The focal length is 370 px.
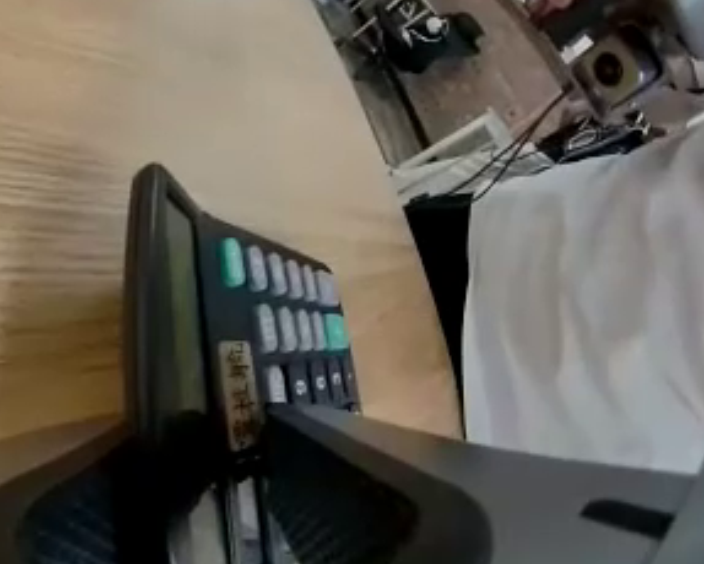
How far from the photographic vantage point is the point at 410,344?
0.31 m

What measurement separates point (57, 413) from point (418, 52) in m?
3.63

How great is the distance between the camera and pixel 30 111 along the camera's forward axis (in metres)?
0.10

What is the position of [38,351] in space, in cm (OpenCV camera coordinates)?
(-9.7, 2.6, 9.0)

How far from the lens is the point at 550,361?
34.4 centimetres

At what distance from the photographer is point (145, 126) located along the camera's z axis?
15.0 cm

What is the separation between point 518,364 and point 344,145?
9.92 inches

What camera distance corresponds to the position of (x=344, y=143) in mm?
326

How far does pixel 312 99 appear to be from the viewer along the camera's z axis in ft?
1.01

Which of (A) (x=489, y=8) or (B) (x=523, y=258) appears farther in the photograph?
(A) (x=489, y=8)

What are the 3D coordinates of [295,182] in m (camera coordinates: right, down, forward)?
(-0.035, -0.066, 0.242)

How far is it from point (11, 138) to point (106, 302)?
0.08m

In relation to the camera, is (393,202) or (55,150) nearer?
(55,150)

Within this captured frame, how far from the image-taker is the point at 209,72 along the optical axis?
203mm

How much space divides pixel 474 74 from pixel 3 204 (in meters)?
3.77

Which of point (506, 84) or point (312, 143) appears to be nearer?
point (312, 143)

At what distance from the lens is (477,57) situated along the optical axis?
3132 mm

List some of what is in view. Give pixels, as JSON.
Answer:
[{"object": "calculator", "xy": [253, 307]}]
